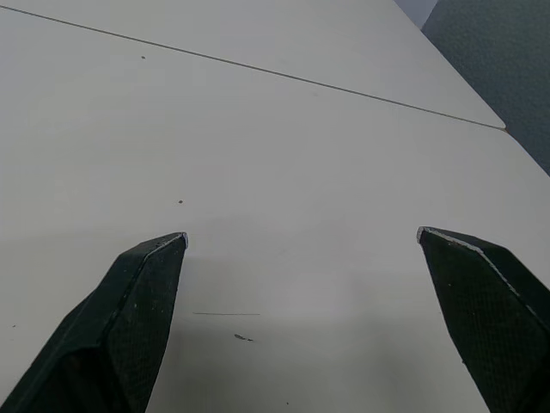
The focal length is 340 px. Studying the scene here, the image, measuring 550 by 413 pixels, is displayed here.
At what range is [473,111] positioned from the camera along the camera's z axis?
0.329 m

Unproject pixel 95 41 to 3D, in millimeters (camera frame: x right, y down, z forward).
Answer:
(-109, -102, 205)

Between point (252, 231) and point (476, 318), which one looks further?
point (252, 231)

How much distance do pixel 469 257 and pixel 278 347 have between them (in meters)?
0.069

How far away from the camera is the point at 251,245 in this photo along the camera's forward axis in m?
0.137

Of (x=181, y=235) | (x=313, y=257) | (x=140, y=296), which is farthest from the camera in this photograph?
(x=313, y=257)

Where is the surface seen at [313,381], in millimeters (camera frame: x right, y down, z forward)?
(13, 58, 112)

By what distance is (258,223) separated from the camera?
14.5cm

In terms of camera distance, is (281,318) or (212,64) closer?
(281,318)

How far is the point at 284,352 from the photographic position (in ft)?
0.377

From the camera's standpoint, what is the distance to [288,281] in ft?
0.430

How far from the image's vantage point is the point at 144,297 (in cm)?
7.2

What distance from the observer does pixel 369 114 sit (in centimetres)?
25.3

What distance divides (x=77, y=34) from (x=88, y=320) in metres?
0.210

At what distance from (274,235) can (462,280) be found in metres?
0.079

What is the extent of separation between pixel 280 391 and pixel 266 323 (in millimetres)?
22

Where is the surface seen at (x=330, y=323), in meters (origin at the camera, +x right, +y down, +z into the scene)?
(0.021, 0.043, 0.125)

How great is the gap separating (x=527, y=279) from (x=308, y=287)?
7.7cm

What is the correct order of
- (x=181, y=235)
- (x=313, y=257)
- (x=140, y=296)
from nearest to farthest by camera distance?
(x=140, y=296) → (x=181, y=235) → (x=313, y=257)

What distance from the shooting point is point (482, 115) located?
0.329m

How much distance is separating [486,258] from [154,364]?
0.252 ft

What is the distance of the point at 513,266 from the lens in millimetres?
68
